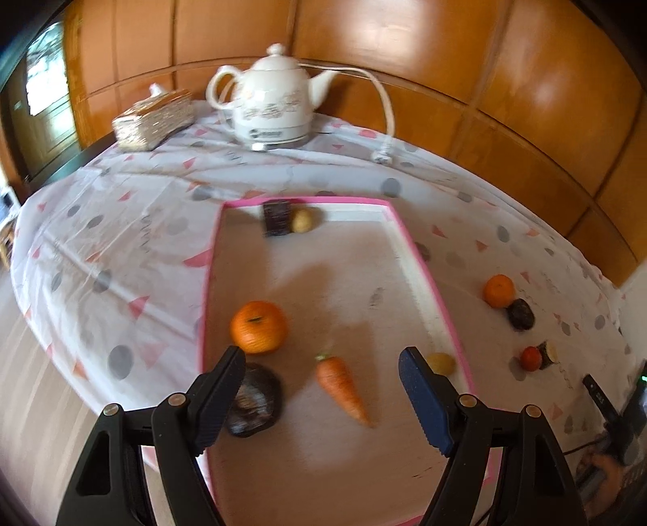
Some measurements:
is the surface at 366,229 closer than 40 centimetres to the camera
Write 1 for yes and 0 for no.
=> 1
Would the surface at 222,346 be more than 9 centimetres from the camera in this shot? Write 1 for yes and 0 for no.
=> 1
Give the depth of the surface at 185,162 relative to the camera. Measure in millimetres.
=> 338 millimetres
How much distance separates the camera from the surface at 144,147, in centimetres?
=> 36.2 centimetres
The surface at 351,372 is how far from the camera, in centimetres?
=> 18.0 centimetres
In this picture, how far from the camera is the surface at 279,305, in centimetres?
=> 20.6 centimetres
